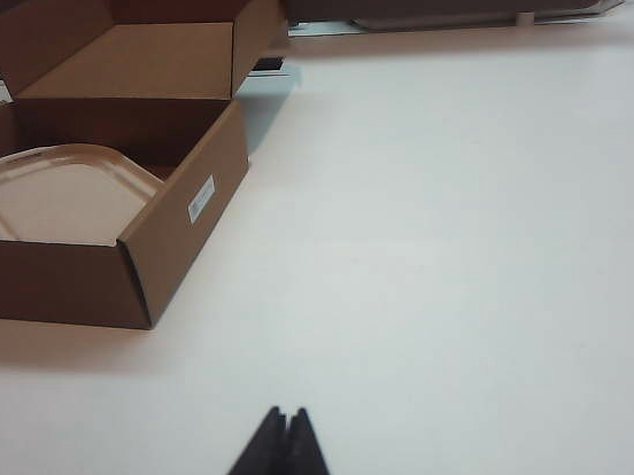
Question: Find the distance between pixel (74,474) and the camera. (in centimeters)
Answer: 23.5 cm

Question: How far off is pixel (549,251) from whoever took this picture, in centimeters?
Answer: 32.6 cm

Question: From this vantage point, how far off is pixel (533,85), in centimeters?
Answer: 54.0 cm

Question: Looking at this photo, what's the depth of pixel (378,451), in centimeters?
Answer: 23.0 cm

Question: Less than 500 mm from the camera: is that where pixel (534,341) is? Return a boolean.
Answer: True

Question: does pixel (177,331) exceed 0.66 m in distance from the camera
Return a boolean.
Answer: False

